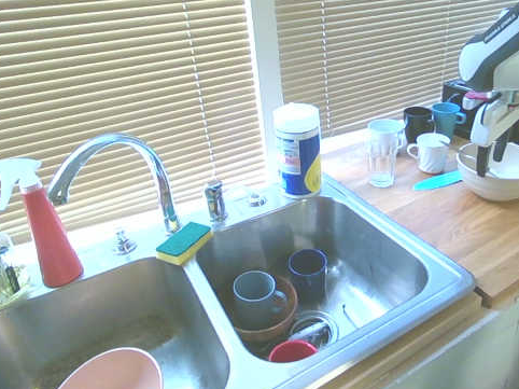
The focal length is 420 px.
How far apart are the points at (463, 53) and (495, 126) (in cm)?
19.1
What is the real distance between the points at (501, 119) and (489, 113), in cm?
6.3
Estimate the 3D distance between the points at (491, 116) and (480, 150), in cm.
9.8
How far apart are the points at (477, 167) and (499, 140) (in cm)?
9.5
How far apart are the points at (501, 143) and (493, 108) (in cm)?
16.1
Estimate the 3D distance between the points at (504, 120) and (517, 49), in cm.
28.4
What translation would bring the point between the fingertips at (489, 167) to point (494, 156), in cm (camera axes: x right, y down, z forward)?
2.3, -2.3, 2.5
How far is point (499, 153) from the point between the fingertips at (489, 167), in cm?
4.4
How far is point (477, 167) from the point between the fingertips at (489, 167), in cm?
5.7
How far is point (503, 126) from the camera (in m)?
0.85
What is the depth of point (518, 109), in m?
0.89
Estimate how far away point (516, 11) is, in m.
0.58
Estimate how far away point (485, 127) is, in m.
0.80
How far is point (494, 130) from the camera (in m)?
0.82
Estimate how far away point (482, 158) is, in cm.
87.1
